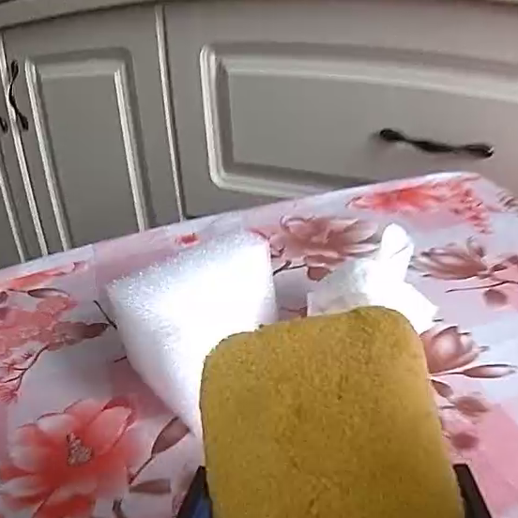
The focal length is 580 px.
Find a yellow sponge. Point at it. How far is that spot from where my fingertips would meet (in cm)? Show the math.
Where the fingertips would meet: at (332, 491), depth ~ 13.1 cm
Yellow sponge: at (328, 469), depth ~ 10.6 cm
Forward = object depth - fingertip depth = 10.6 - 13.1 = -2.5 cm
Right of the fingertips ~ -0.1 cm
Down from the fingertips ~ -1.1 cm
Straight-line distance = sqrt(forward**2 + right**2 + down**2) = sqrt((-2.5)**2 + (-0.1)**2 + (-1.1)**2) = 2.7 cm
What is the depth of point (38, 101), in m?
0.818
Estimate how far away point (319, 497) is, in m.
0.103
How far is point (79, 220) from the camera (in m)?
0.944
